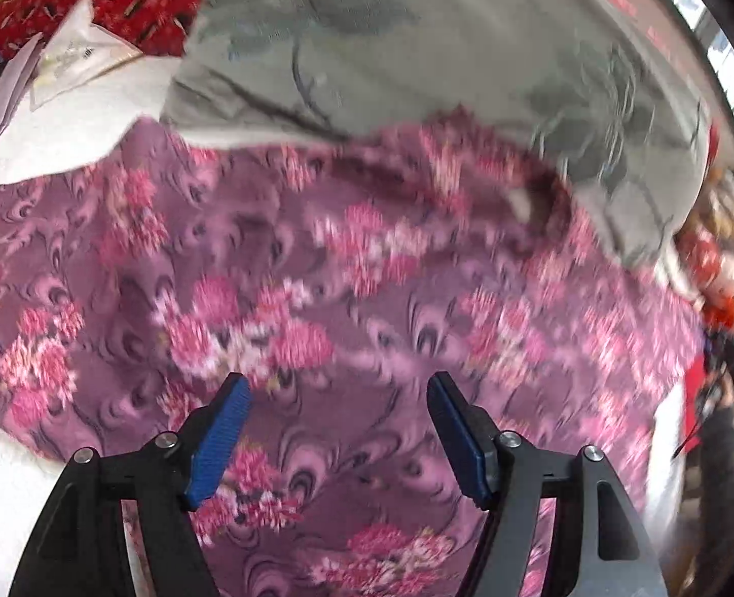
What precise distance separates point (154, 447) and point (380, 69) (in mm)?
244

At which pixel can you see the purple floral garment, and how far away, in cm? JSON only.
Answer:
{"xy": [354, 318], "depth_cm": 15.2}

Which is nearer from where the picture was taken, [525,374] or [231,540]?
[231,540]

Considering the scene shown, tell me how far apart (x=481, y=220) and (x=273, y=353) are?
168 millimetres

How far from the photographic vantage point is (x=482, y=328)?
18.2 cm

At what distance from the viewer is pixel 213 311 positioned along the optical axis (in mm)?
132

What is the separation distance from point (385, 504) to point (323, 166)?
0.20 m

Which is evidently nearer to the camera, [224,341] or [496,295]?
[224,341]

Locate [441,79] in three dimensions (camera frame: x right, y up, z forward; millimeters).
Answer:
(59, 162, 184)

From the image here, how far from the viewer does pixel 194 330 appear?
125 mm

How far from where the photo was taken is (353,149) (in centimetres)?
19.3

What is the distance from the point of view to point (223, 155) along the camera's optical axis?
171mm

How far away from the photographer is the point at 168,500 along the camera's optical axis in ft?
0.15

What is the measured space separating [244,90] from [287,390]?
0.20 meters

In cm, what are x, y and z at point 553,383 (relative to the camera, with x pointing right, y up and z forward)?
(13.7, -6.1, 19.1)

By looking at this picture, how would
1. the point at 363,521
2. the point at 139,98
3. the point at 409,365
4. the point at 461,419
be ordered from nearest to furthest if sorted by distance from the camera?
the point at 461,419
the point at 363,521
the point at 409,365
the point at 139,98

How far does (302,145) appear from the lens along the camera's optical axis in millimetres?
191

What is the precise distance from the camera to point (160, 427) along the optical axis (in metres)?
0.10
